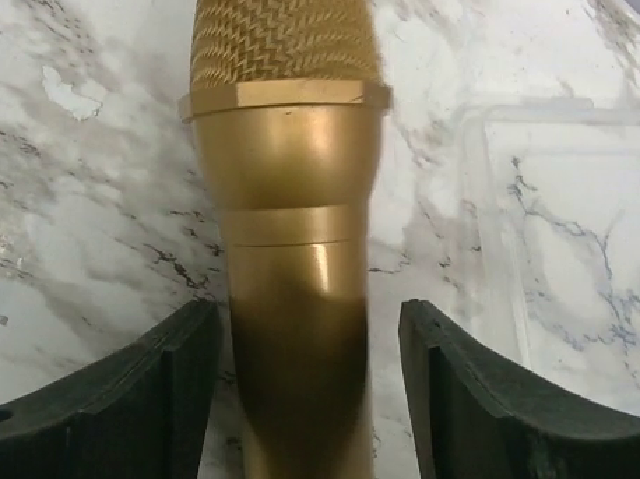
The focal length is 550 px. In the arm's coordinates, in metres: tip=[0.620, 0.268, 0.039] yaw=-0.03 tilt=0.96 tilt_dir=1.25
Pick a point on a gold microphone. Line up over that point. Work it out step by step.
Gold microphone: pixel (292, 182)
Where the gripper would land: (308, 312)
Error right in the image: about -0.013 m
Error up in the image: about 0.032 m
Image right, in the arm's axes = (cos(yaw), sin(yaw)) = (cos(-0.03), sin(-0.03)) = (1.000, -0.030)
Image up, in the arm's axes = (-sin(yaw), cos(yaw)) = (0.030, 1.000)
Move = error right * image right + error up * image up = -0.013 * (1.000, -0.030) + 0.032 * (0.030, 1.000) = (-0.012, 0.032) m
Target = tip + move = (0.620, 0.268) + (-0.012, 0.032) = (0.608, 0.300) m
Distance to move = sqrt((-0.012)^2 + 0.032^2) = 0.034 m
Lined up before the move (within 0.02 m)? 0.034 >= 0.02, so no
